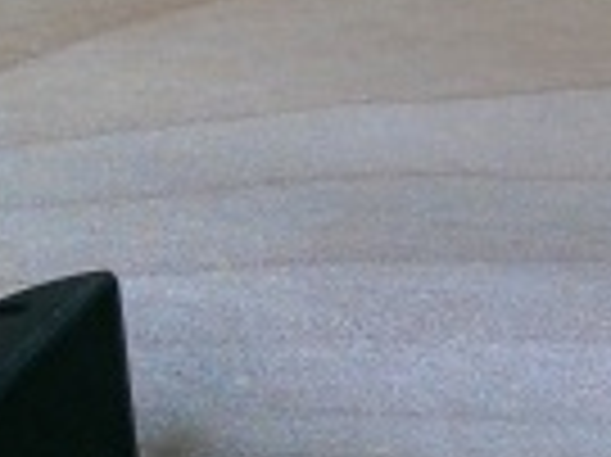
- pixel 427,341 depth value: 11 centimeters.
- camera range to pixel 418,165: 12 centimeters.
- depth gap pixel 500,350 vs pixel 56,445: 3 centimeters.
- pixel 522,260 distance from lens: 11 centimeters.
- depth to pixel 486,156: 12 centimeters.
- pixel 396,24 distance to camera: 13 centimeters.
